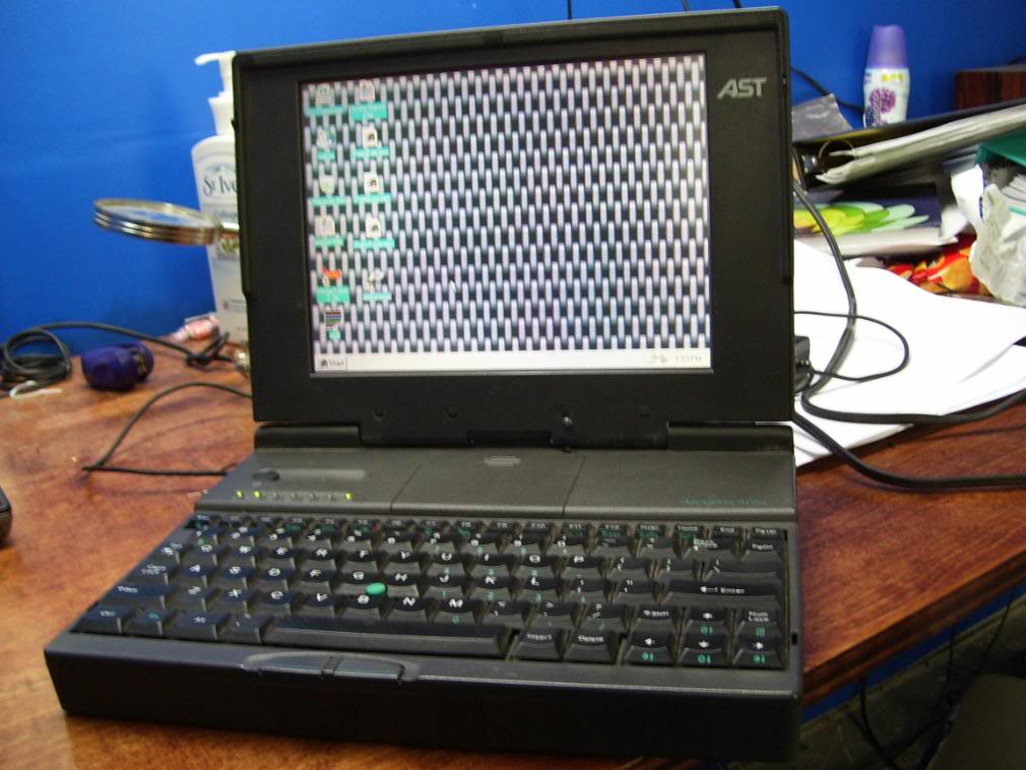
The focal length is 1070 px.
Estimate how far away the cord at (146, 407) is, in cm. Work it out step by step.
Edge pixels: (82, 468), (230, 468)
Real size ≈ 10.0 cm
Apparent size = 230 - 82 = 148 px
Depth = focal length · real size / apparent size = 1070 · 10.0 / 148 = 72.3 cm
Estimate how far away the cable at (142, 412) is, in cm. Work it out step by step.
Edge pixels: (82, 466), (229, 470)
Real size ≈ 9.9 cm
Apparent size = √((229 - 82)² + (470 - 466)²) = 147 px
Depth = focal length · real size / apparent size = 1070 · 9.9 / 147 = 72.1 cm
